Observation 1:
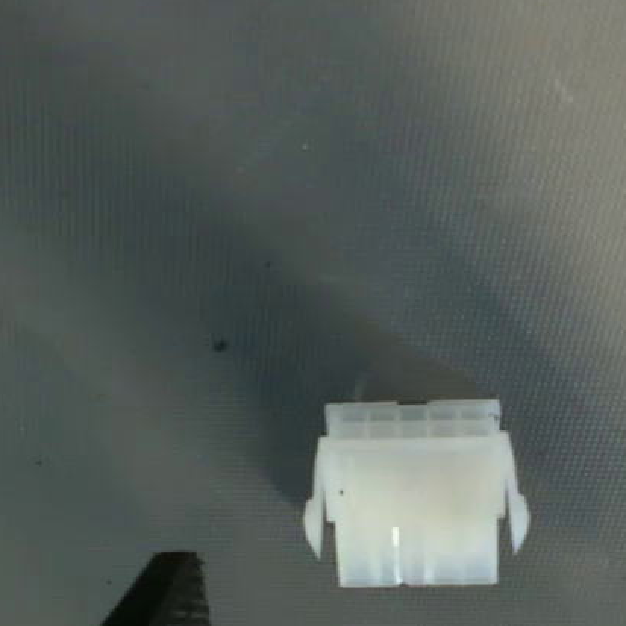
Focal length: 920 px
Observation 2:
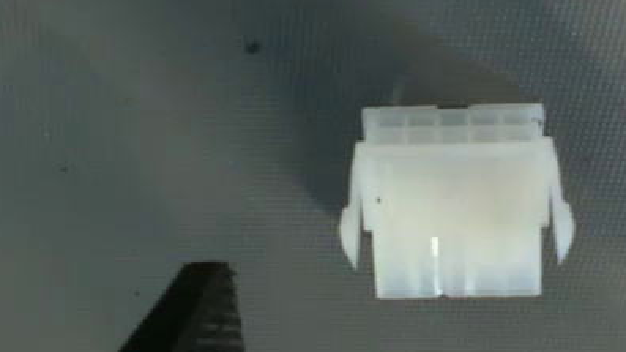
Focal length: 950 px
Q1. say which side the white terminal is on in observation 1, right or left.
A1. Right

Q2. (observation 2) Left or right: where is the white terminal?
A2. Right

